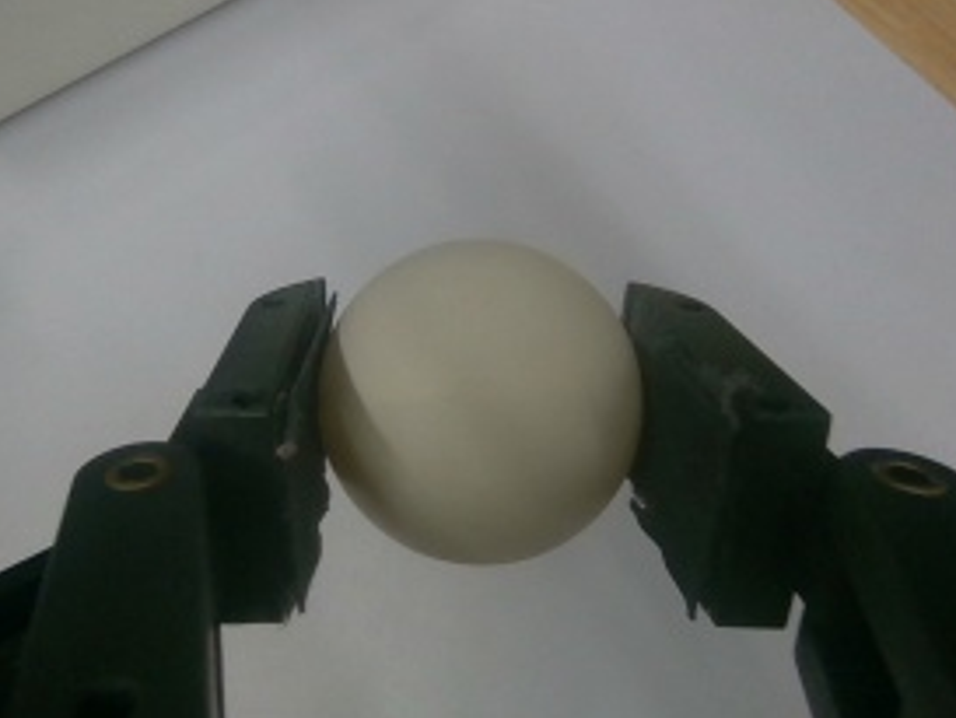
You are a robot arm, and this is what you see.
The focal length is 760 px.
* **width of the cream ball at column 481, row 401:** 3.8 centimeters.
* **the cream ball at column 481, row 401 distance to camera:** 8.5 centimeters.
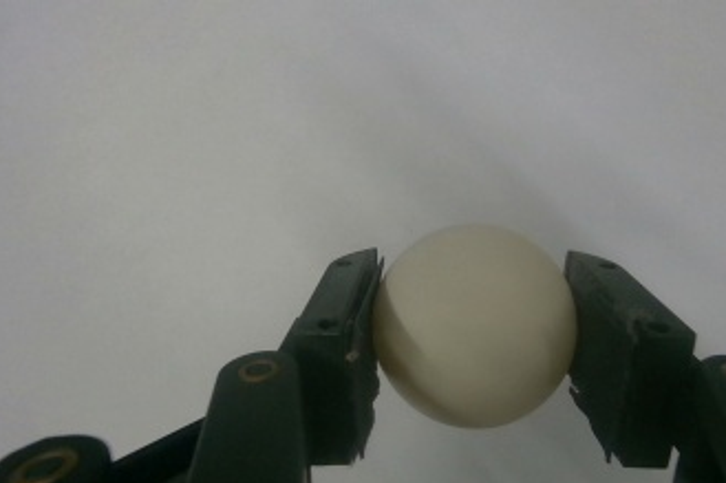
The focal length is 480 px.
* **width of the ball at column 471, row 325:** 3.7 centimeters.
* **the ball at column 471, row 325 distance to camera:** 8.4 centimeters.
